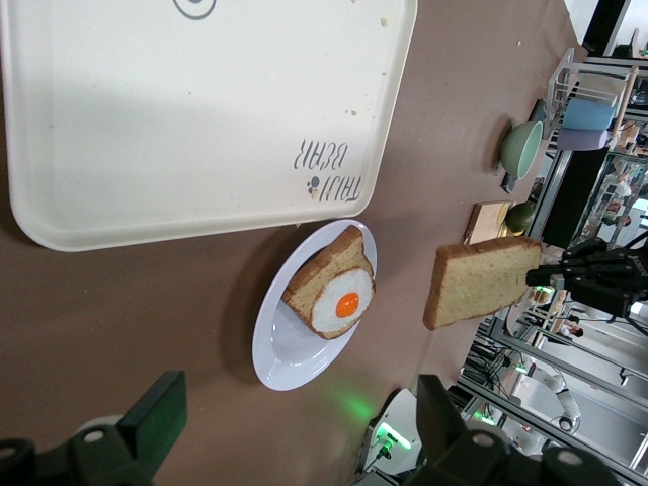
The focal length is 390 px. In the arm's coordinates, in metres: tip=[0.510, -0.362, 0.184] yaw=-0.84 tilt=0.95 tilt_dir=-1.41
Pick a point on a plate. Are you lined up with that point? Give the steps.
Plate: at (291, 354)
Going straight down, the gripper lands at: (102, 248)
Error right in the picture ≈ 0.151 m
Error up in the picture ≈ -0.215 m
Picture right, in the arm's axes = (cos(yaw), sin(yaw)) = (cos(-0.84), sin(-0.84)) = (0.667, -0.745)
Picture up, in the arm's axes = (-sin(yaw), cos(yaw)) = (0.745, 0.667)
Move = error right × picture right + error up × picture up = 0.151 × (0.667, -0.745) + (-0.215) × (0.745, 0.667) = (-0.059, -0.256) m
New position = tip + move = (0.510, -0.362) + (-0.059, -0.256) = (0.451, -0.618) m
Length of the move = √((-0.059)² + (-0.256)²) = 0.263 m
Lined up (within 0.02 m)? 0.263 ≥ 0.02, so no
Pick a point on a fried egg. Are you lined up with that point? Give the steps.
Fried egg: at (342, 301)
Going straight down, the gripper lands at: (102, 248)
Error right in the picture ≈ 0.217 m
Error up in the picture ≈ -0.160 m
Picture right, in the arm's axes = (cos(yaw), sin(yaw)) = (cos(-0.84), sin(-0.84)) = (0.667, -0.745)
Picture up, in the arm's axes = (-sin(yaw), cos(yaw)) = (0.745, 0.667)
Move = error right × picture right + error up × picture up = 0.217 × (0.667, -0.745) + (-0.160) × (0.745, 0.667) = (0.026, -0.268) m
New position = tip + move = (0.510, -0.362) + (0.026, -0.268) = (0.536, -0.630) m
Length of the move = √(0.026² + (-0.268)²) = 0.269 m
Lined up (within 0.02 m)? 0.269 ≥ 0.02, so no
